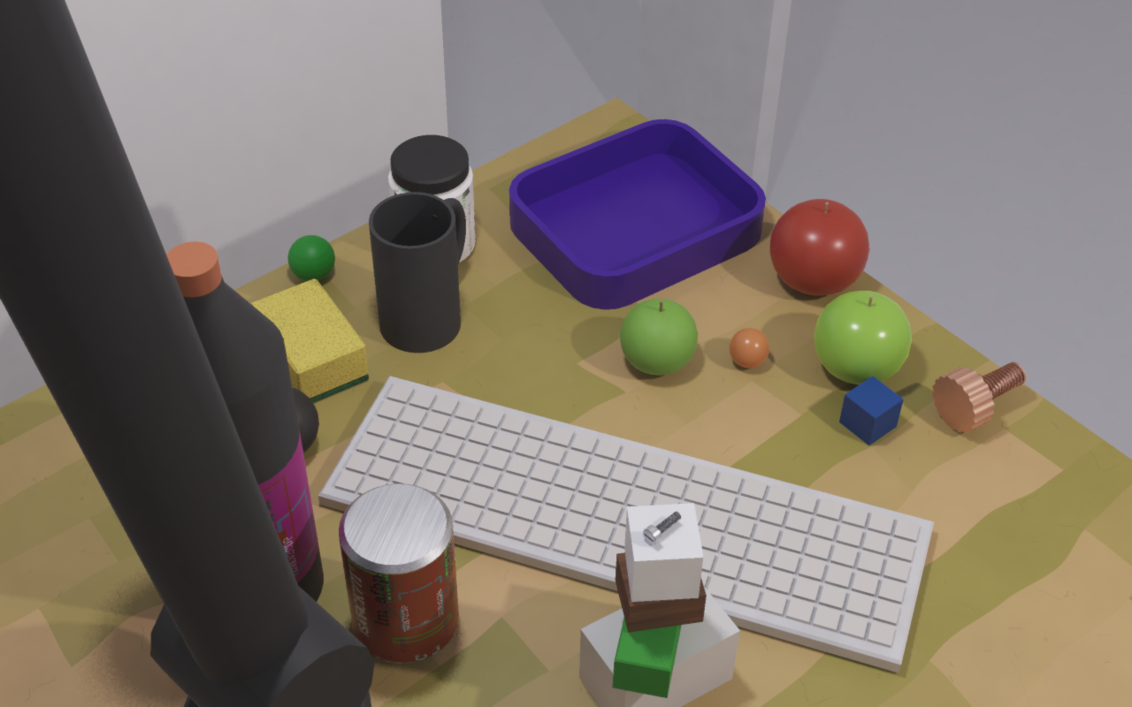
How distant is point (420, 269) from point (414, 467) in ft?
0.511

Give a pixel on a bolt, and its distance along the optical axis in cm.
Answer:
(973, 394), 117.8 cm

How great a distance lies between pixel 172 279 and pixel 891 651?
0.586 meters

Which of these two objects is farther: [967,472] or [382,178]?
[382,178]

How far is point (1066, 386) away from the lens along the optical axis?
8.122 ft

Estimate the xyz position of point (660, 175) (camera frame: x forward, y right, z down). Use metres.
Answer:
(1.423, 0.087, -0.164)

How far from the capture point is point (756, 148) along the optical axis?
8.611 ft

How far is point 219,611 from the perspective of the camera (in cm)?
83.1

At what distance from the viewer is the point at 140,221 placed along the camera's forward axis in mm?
645

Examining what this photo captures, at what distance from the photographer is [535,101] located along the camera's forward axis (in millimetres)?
2991

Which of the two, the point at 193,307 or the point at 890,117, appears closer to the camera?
the point at 193,307

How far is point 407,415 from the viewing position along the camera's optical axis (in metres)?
1.193

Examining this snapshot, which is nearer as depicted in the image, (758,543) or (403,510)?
(403,510)

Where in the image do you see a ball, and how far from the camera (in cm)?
(749, 347), 123.4 cm

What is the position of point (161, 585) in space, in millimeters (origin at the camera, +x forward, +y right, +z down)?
(821, -215, 123)

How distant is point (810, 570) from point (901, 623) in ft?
0.237

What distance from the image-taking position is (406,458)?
1163 mm

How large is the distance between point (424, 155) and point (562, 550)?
374 millimetres

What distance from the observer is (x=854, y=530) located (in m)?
1.120
